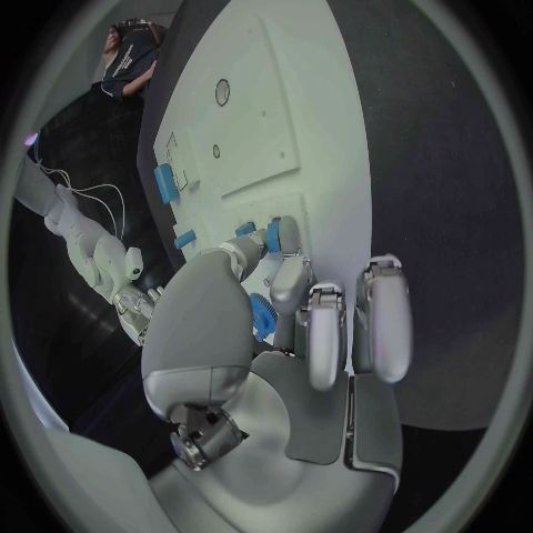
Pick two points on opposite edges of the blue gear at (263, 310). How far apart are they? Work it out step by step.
Physical span ~ 5.5 cm
Edges: (262, 296), (267, 335)
Span in the image = sqrt((267 - 262)**2 + (335 - 296)**2) = 39 px
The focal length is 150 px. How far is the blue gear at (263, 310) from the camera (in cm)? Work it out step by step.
Distance from the camera = focal length * physical span / span in the image = 150 * 5.5 / 39 = 21.2 cm
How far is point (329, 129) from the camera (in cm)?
8.2
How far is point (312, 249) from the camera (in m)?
0.134
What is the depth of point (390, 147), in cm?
6.5
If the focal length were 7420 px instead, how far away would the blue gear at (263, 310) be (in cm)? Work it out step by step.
Distance from the camera = focal length * physical span / span in the image = 7420 * 5.5 / 39 = 1046.4 cm
